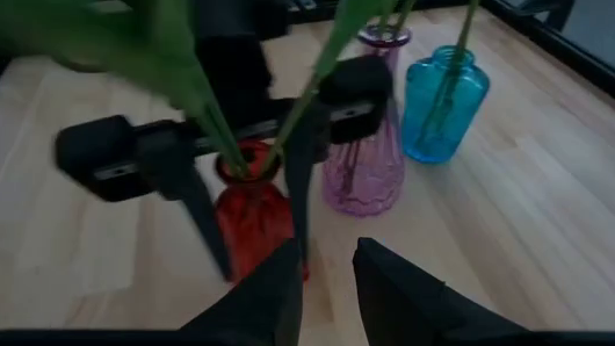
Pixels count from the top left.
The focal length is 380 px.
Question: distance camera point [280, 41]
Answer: It's about 0.542m away.

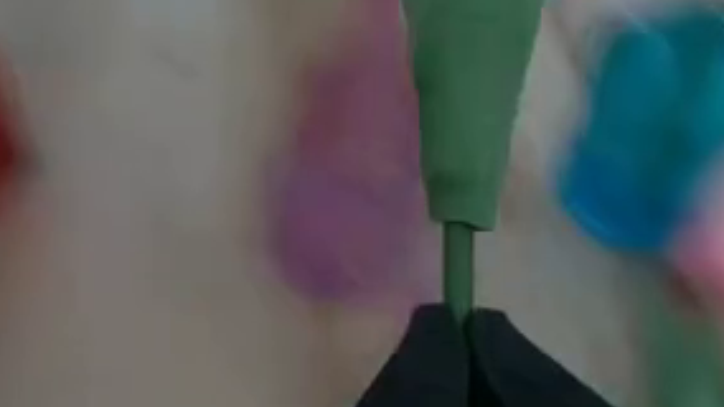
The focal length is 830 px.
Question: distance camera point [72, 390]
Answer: It's about 0.276m away.

